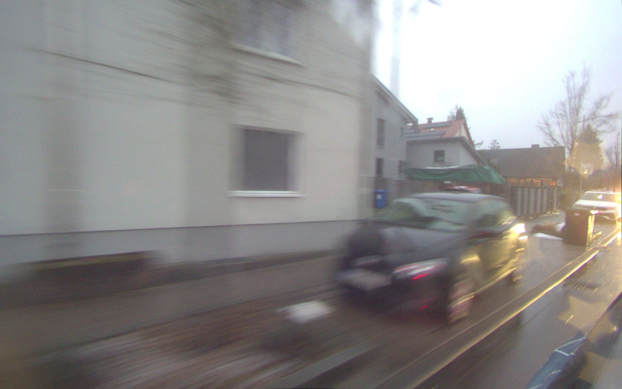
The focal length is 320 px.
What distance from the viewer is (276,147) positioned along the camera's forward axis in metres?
6.85

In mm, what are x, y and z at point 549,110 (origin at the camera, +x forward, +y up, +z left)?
(12085, 2891, -9104)

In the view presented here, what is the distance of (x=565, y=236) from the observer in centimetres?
1075

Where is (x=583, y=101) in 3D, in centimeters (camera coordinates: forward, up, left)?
(1140, 304, -981)

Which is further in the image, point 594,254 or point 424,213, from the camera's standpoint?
point 594,254

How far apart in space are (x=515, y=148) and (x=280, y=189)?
56813 mm

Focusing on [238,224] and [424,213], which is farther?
[238,224]

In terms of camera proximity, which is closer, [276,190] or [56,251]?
[56,251]

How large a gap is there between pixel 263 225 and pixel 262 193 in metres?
0.63

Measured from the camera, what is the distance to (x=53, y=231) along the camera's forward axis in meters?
4.86

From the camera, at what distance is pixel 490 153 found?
53.5 m

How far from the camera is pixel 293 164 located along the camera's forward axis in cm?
706

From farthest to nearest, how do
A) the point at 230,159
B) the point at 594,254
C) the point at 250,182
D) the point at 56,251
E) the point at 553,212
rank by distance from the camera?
the point at 553,212 → the point at 594,254 → the point at 250,182 → the point at 230,159 → the point at 56,251

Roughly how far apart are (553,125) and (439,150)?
51.0 feet

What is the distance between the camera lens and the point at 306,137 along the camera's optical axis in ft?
23.2

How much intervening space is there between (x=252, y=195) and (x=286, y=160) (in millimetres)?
1114

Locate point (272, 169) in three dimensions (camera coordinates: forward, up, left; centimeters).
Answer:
(682, 44, 72)

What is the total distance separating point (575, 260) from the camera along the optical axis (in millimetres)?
7191

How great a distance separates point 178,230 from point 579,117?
13.0 m

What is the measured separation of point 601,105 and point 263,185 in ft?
38.9

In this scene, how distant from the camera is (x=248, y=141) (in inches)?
257

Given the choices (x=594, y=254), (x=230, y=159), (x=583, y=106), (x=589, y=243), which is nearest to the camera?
(x=230, y=159)

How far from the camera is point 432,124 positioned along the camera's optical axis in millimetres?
42520
